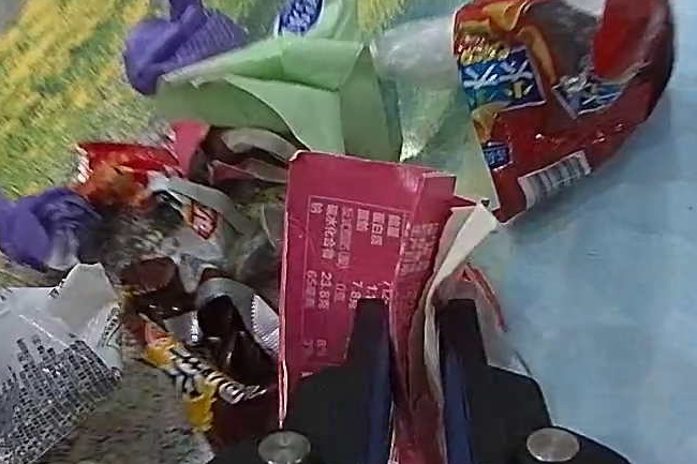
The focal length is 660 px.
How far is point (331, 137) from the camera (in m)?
0.200
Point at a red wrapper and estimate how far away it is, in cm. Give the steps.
Position in the image: (557, 80)
Edges: (469, 105), (672, 50)
Size in the image = √((672 - 469)² + (105 - 50)²) = 210 px
Physical size ≈ 6.2 cm
Depth = focal length · physical size / size in the image = 660 · 6.2 / 210 = 19.5 cm
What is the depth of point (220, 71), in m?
0.208
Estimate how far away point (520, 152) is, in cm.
19.8
